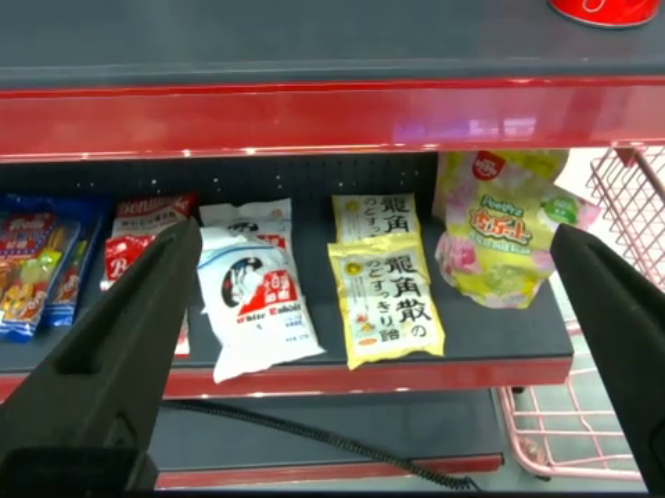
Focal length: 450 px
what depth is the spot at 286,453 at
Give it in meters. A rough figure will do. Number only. 0.82
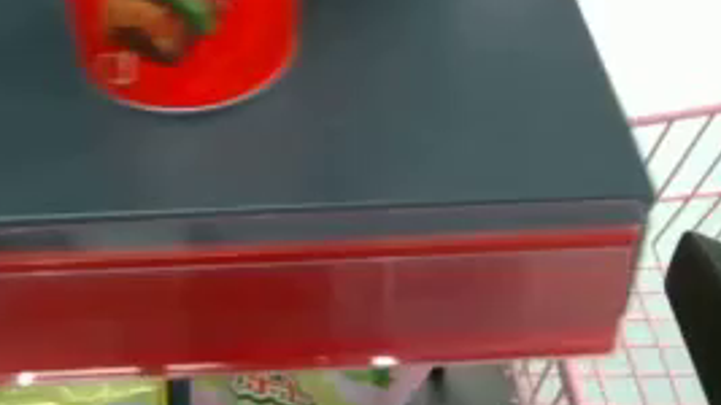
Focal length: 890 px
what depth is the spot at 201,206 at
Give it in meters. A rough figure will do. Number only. 0.21
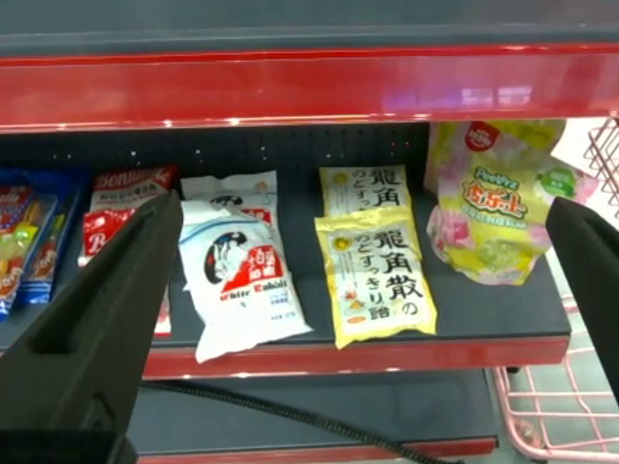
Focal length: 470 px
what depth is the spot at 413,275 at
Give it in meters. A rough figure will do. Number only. 0.58
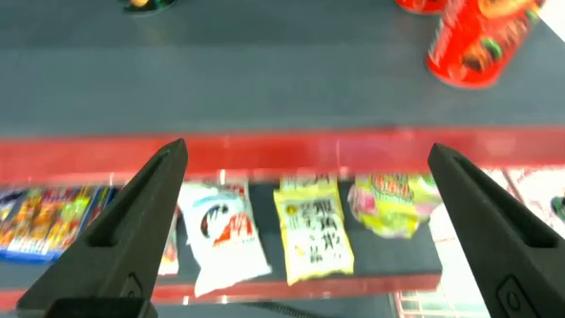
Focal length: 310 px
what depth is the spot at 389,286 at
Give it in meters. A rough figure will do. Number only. 0.56
